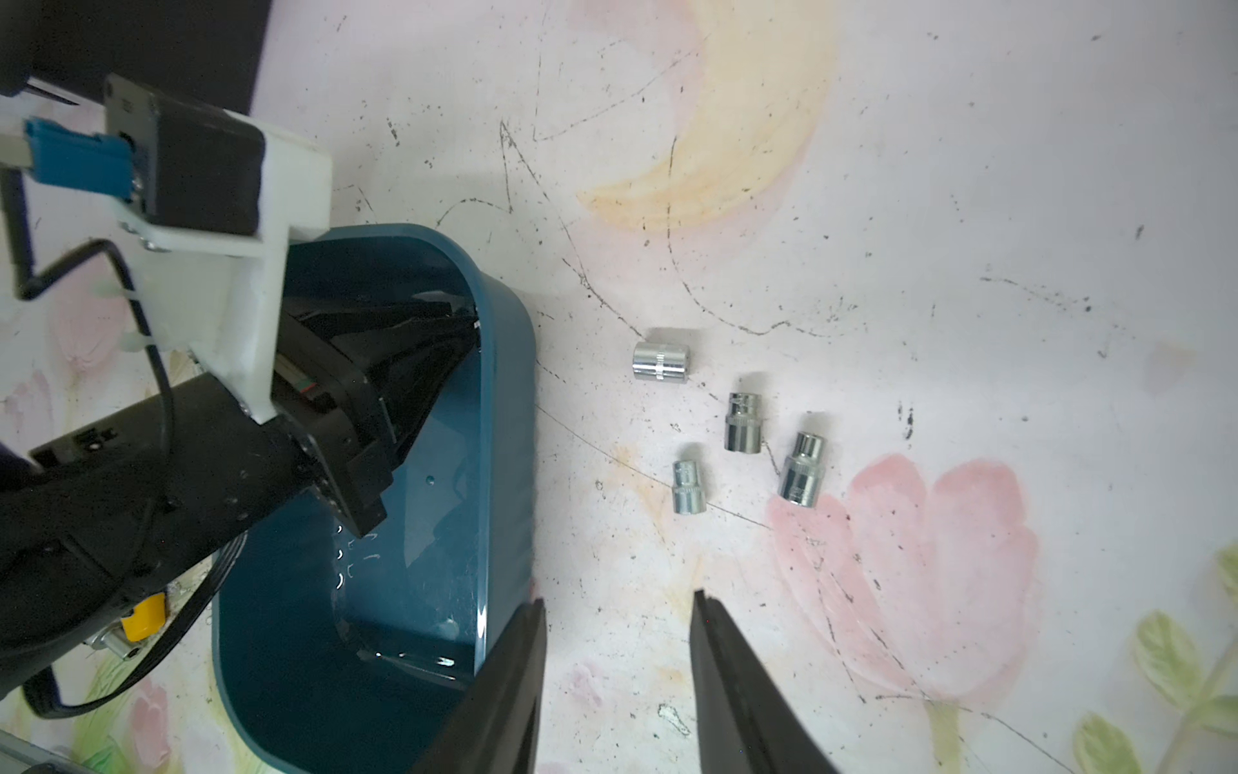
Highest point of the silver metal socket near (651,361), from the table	0.018 meters
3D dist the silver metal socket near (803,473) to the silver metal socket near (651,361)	0.082 meters
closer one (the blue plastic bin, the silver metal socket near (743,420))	the silver metal socket
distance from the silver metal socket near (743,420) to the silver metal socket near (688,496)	0.043 meters
